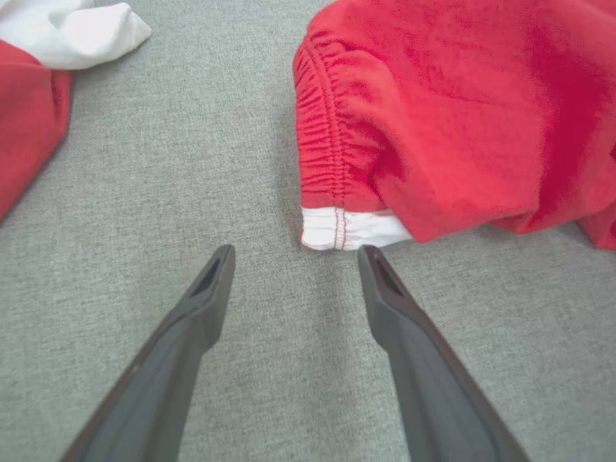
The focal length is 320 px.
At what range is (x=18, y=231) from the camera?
119mm

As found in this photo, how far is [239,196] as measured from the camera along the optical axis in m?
0.14

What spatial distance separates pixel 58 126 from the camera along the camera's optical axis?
0.435ft

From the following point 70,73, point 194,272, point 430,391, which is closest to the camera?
point 430,391

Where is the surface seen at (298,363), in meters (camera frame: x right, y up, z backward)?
(-0.004, -0.048, -0.116)

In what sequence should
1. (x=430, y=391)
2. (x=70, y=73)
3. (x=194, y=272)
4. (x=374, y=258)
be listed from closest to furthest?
(x=430, y=391) < (x=374, y=258) < (x=194, y=272) < (x=70, y=73)

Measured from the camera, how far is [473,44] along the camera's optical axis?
105mm

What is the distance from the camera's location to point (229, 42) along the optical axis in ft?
0.58

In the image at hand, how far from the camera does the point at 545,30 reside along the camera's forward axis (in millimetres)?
101

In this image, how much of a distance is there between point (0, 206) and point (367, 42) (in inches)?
6.00

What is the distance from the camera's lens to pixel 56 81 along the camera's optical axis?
0.14m

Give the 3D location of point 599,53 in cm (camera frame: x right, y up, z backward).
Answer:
(9.2, 5.6, -9.6)

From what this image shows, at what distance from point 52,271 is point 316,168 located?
0.11m

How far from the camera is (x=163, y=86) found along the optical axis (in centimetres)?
15.8

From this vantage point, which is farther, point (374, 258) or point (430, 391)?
point (374, 258)

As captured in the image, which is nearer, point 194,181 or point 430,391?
point 430,391

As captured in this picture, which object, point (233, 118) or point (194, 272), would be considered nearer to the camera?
point (194, 272)

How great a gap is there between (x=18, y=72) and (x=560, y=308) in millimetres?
241

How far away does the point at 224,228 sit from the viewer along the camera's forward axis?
0.423ft

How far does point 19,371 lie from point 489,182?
0.17 meters

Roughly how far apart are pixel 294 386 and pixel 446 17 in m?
0.14

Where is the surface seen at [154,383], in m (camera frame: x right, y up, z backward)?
(-0.031, -0.030, -0.061)

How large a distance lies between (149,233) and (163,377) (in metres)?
0.08
